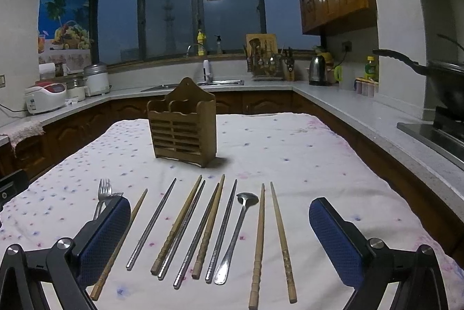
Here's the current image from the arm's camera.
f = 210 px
**Question:** What's the camera's distance to the small steel spoon?
a: 26.7 cm b: 5.8 cm c: 12.5 cm
**Answer:** a

**Question:** How broad is the wooden utensil holder?
a: 3.7 cm b: 16.1 cm c: 7.7 cm
**Answer:** b

**Question:** what is distance between the wooden utensil holder located at column 182, row 131 and the small steel spoon located at column 235, row 231
a: 11.2 cm b: 25.4 cm c: 7.5 cm d: 16.9 cm
**Answer:** b

**Question:** Distance of the floral tablecloth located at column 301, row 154 from the lens?
a: 20.8 cm b: 13.8 cm c: 47.6 cm d: 31.5 cm
**Answer:** c

